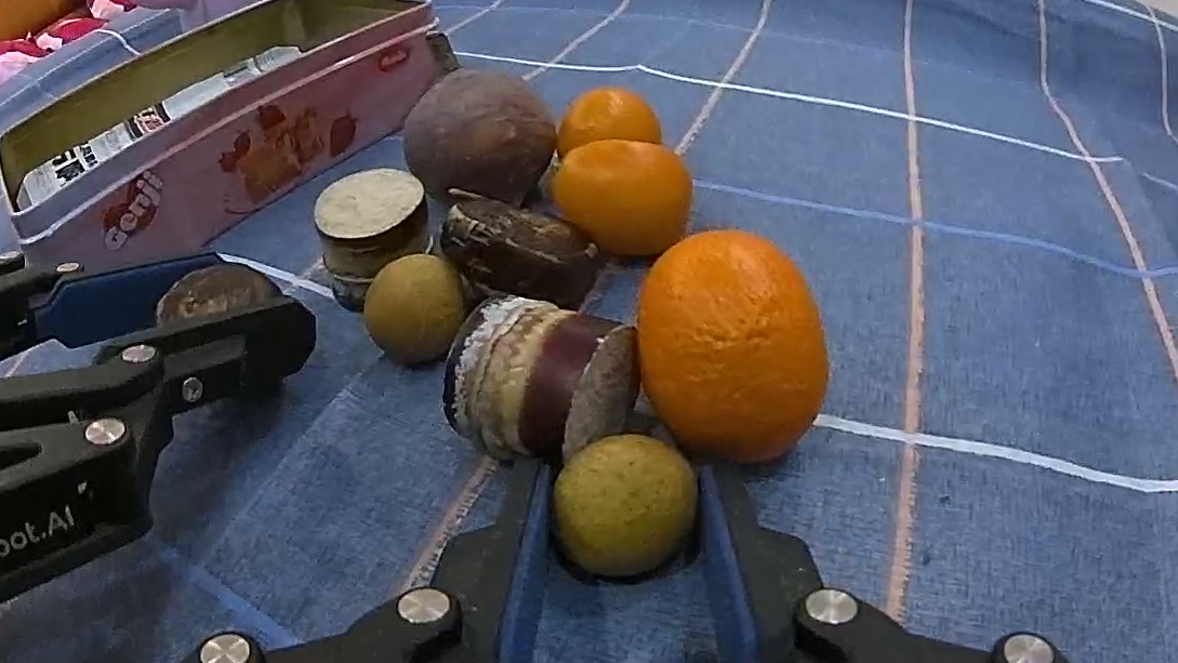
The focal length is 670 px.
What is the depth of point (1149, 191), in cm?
22.3
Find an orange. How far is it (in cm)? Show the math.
Pixel: (728, 326)
Edges: (718, 232), (746, 462)
Size in pixels = √((746 - 718)² + (462 - 232)²) = 232 px
Actual size ≈ 4.5 cm
Depth = focal length · actual size / size in pixels = 670 · 4.5 / 232 = 13.0 cm
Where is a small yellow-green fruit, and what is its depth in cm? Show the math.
Pixel: (625, 496)
Edges: (625, 435), (625, 577)
Size in pixels = 577 - 435 = 142 px
Actual size ≈ 2.5 cm
Depth = focal length · actual size / size in pixels = 670 · 2.5 / 142 = 11.8 cm
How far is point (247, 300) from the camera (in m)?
0.14
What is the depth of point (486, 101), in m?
0.19
